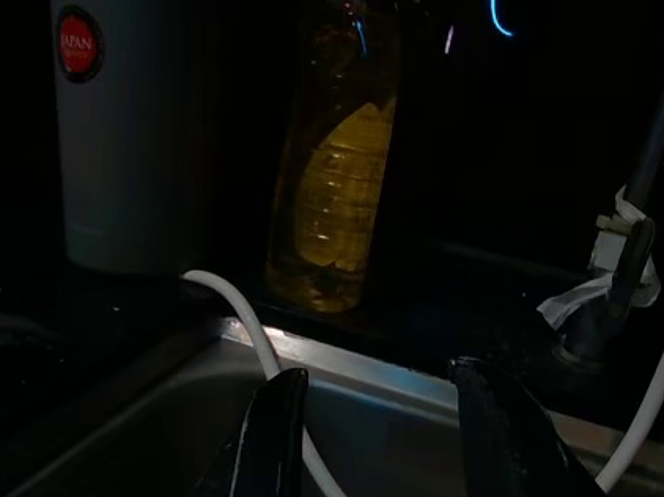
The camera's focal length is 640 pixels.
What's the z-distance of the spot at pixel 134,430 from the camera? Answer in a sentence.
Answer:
I'd estimate 14.0 in.
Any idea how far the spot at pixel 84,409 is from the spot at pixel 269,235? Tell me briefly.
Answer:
Just about 7.6 in.
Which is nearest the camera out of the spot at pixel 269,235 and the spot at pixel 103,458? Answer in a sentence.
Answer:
Pretty sure it's the spot at pixel 103,458.
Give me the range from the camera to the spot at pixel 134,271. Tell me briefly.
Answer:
Roughly 17.6 in.
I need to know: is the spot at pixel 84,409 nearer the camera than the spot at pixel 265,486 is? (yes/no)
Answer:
no
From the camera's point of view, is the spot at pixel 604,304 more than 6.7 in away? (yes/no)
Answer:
yes
